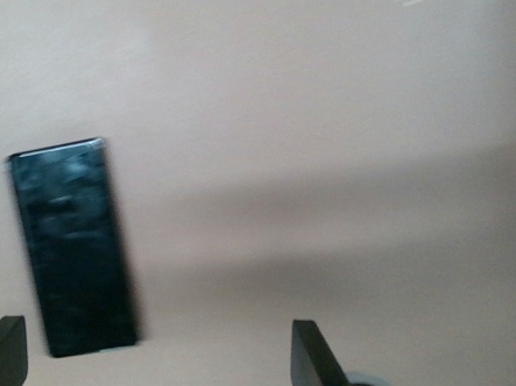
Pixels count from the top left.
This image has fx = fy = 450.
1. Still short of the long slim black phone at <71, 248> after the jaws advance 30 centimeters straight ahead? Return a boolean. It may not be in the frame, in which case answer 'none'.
false
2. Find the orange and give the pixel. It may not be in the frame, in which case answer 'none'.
none
